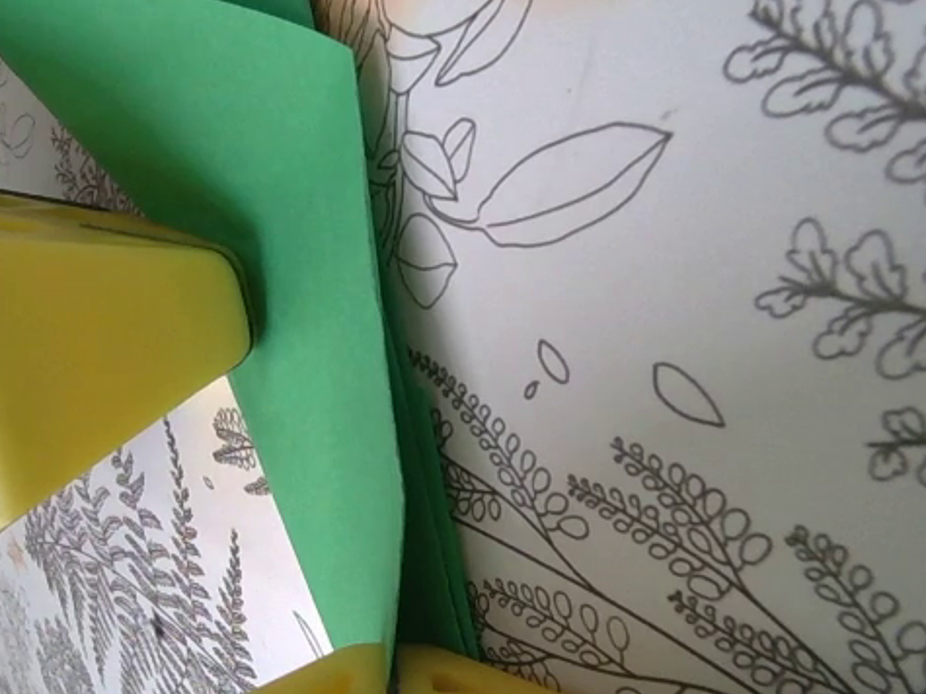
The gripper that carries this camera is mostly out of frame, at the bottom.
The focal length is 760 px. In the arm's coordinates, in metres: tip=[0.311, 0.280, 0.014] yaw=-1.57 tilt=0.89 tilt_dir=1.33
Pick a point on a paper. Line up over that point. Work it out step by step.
Paper: pixel (215, 106)
Spot straight below the gripper: (421, 664)
Error right in the picture: about -0.025 m
Error up in the picture: about 0.068 m
Picture right, in the arm's axes = (cos(yaw), sin(yaw)) = (cos(-1.57), sin(-1.57)) = (0.001, -1.000)
Picture up, in the arm's axes = (-sin(yaw), cos(yaw)) = (1.000, 0.001)
Move = error right * picture right + error up * picture up = -0.025 * (0.001, -1.000) + 0.068 * (1.000, 0.001) = (0.068, 0.025) m
New position = tip + move = (0.311, 0.280) + (0.068, 0.025) = (0.379, 0.305) m
Length of the move = sqrt(0.068^2 + 0.025^2) = 0.072 m
Lined up before moving (within 0.02 m)? 0.072 >= 0.02, so no
